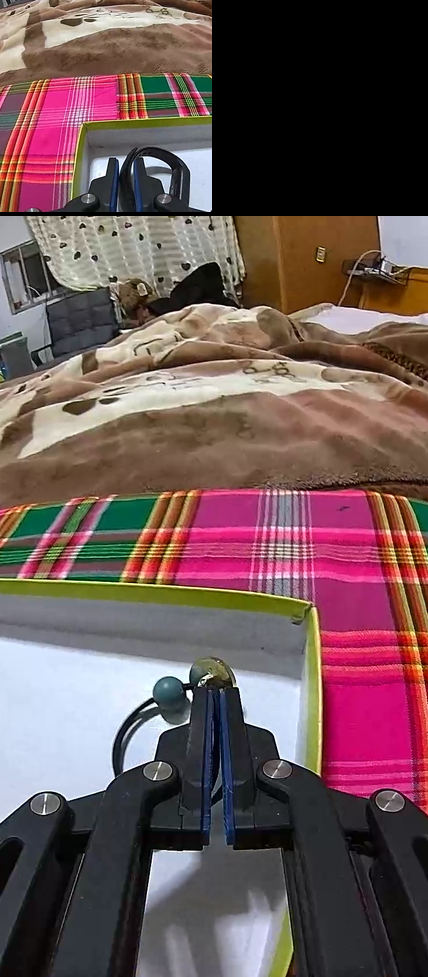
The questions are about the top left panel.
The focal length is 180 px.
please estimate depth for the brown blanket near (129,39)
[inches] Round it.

19 in

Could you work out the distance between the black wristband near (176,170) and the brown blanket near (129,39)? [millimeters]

428 mm

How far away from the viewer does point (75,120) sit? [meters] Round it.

0.20 m

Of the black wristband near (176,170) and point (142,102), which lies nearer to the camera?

the black wristband near (176,170)

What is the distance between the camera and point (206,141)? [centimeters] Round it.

16 cm

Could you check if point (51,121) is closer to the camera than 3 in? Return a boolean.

false

